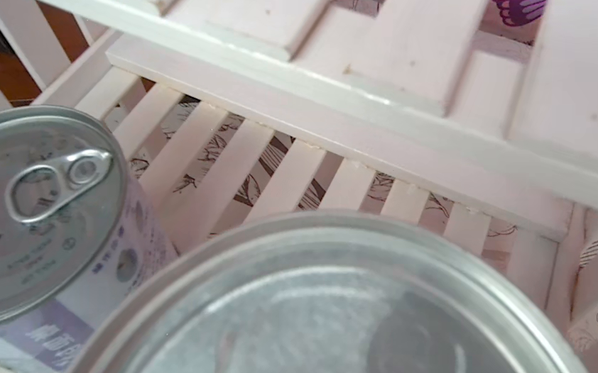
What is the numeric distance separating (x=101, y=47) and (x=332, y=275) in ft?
0.870

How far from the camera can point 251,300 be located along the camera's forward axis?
73mm

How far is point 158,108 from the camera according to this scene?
0.931ft

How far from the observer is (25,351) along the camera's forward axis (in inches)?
6.13

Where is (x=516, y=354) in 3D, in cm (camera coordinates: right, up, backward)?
(3.0, -2.2, -6.6)

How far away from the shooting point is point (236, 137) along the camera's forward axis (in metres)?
0.271

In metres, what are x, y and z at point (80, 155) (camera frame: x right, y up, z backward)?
(-0.073, 0.010, -0.169)

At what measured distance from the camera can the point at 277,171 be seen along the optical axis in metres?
0.256

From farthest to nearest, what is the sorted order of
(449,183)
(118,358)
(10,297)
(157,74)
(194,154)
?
(157,74), (194,154), (449,183), (10,297), (118,358)

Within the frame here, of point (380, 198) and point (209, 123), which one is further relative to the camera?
point (209, 123)

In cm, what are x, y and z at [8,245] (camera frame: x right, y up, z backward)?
(-8.7, -1.6, -15.3)

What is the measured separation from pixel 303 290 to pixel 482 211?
0.186 meters

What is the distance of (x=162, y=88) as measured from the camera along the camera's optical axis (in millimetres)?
292

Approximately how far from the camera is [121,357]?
6.9cm

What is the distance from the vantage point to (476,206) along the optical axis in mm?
235

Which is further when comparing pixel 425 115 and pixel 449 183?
pixel 449 183

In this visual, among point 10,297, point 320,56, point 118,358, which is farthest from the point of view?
point 10,297

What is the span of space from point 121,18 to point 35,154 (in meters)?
0.083

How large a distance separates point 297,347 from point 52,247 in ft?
0.363

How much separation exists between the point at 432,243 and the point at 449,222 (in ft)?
0.561

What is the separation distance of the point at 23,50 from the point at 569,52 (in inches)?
10.16

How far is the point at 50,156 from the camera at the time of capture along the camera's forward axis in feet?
0.558

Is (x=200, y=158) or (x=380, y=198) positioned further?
(x=200, y=158)
